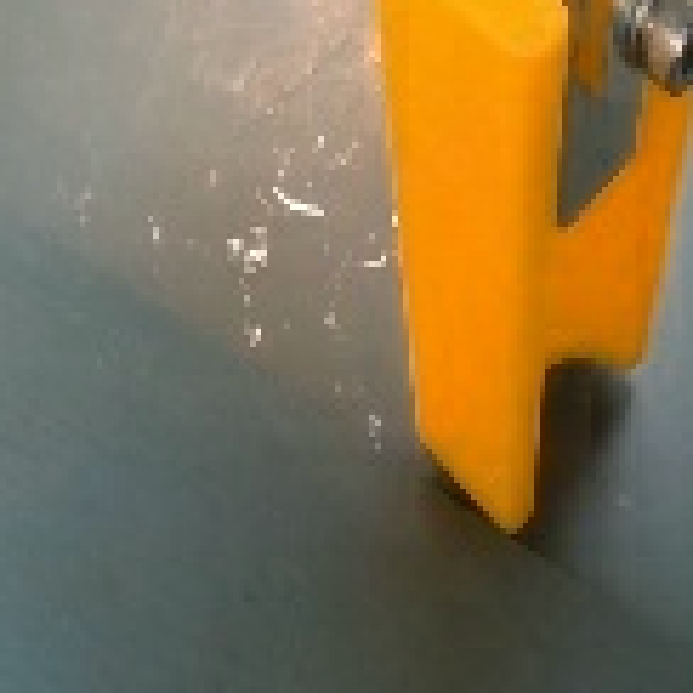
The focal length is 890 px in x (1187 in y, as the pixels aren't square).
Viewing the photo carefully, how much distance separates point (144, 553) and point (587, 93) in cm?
8.3

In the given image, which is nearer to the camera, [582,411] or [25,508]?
[25,508]

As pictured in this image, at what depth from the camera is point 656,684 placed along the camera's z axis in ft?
0.51

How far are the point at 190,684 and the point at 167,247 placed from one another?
0.392 feet

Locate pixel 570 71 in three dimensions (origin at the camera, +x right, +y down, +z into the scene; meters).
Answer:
(0.031, -0.029, 0.119)

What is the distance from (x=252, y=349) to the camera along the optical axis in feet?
0.70

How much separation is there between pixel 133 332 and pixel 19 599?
0.07 m

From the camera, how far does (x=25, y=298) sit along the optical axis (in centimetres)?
19.1

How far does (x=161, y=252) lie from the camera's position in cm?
22.8

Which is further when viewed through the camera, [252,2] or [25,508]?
[252,2]

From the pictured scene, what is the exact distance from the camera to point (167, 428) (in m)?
0.17

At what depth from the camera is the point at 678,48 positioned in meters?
0.10

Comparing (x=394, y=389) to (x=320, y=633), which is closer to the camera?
(x=320, y=633)

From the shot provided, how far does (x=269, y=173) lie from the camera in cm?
23.4

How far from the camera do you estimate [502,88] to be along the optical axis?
4.19 inches

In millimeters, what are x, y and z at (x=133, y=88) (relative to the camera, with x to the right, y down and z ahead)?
(-57, -53, 250)

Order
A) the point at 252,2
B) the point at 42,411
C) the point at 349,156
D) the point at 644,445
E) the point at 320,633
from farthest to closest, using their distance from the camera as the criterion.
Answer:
the point at 252,2
the point at 349,156
the point at 644,445
the point at 42,411
the point at 320,633

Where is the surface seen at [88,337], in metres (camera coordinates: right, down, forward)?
(-0.050, -0.002, 0.186)

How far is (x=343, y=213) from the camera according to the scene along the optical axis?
22.7cm

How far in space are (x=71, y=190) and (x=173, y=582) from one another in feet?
0.40

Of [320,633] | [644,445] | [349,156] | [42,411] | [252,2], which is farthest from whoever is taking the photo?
[252,2]

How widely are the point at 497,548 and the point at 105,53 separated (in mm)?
156

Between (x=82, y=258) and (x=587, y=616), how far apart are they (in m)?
0.14
